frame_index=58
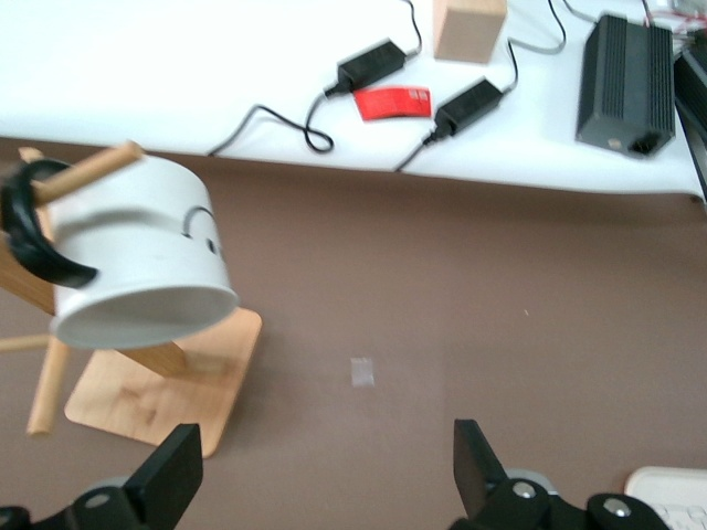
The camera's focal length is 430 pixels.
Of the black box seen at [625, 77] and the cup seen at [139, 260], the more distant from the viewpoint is the black box.
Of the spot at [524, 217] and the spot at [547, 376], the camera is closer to the spot at [547, 376].
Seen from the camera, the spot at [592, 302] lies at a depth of 21.2 in.
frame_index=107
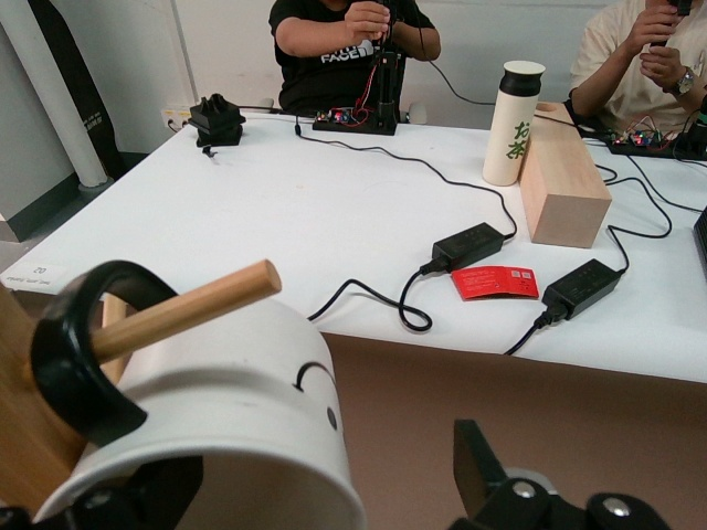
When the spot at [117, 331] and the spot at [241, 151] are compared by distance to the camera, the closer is the spot at [117, 331].
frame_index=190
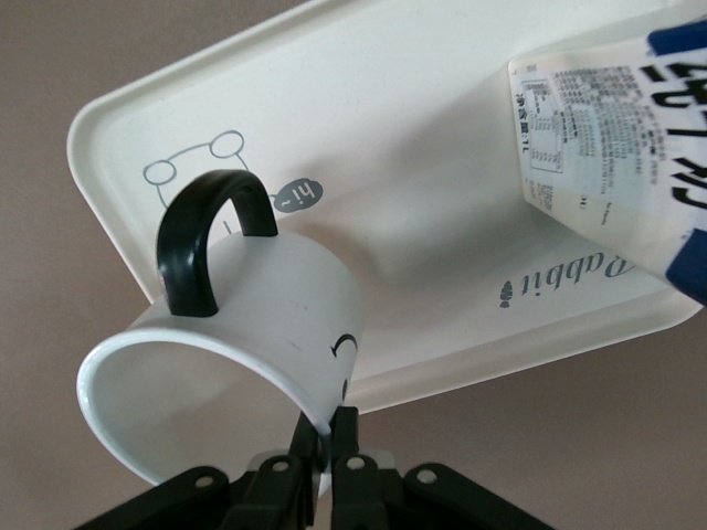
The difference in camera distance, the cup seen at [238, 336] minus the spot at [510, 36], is -2.8 in.
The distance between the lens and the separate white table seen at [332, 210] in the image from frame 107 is 29.6 in.
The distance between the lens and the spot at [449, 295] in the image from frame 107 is 23.4 in.
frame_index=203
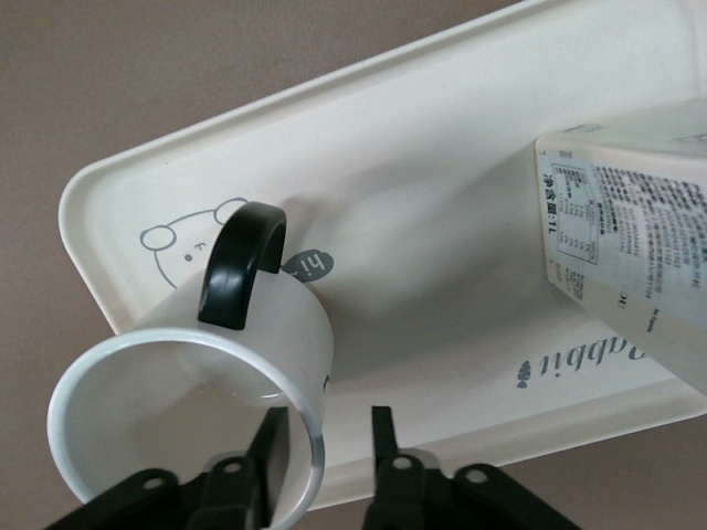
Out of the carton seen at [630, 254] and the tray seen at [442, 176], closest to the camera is the carton.
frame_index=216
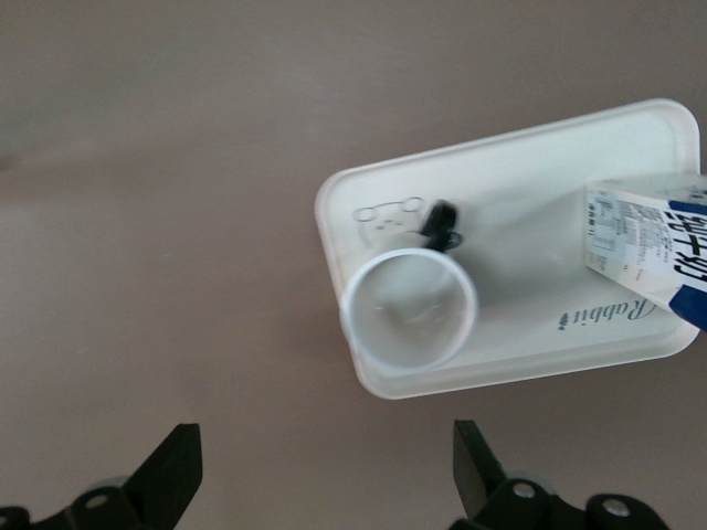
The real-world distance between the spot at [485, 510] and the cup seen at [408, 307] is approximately 11.8 in.
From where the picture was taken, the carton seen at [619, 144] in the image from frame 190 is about 5.6 in away.
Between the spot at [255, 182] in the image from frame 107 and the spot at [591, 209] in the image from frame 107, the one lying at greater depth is the spot at [255, 182] in the image from frame 107.
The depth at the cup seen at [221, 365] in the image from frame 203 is 9.0 in.
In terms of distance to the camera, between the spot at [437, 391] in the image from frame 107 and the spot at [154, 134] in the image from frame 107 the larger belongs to the spot at [154, 134] in the image from frame 107.
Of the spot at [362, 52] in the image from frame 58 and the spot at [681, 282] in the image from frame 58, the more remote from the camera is the spot at [362, 52] in the image from frame 58.
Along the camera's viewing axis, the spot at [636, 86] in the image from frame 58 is 25.0 in out.
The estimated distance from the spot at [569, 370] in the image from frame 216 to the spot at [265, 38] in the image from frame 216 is 15.4 in.
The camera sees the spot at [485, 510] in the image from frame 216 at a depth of 3.8 in.
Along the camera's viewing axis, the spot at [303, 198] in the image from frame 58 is 22.5 in out.
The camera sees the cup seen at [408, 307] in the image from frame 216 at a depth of 15.5 in.
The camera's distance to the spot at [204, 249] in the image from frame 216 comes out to 15.6 in.
